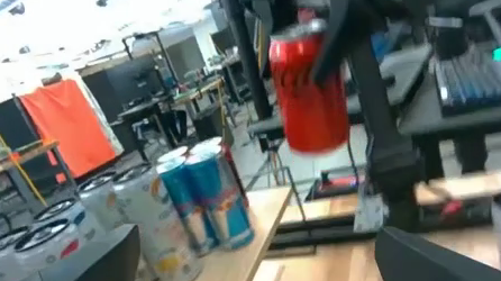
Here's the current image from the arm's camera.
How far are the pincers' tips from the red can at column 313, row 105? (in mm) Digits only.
266
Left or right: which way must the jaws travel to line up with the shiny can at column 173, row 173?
left
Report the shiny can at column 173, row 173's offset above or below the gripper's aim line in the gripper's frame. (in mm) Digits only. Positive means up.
-100
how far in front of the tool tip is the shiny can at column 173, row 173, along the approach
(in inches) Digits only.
13.6
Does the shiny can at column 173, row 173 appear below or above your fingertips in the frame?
above
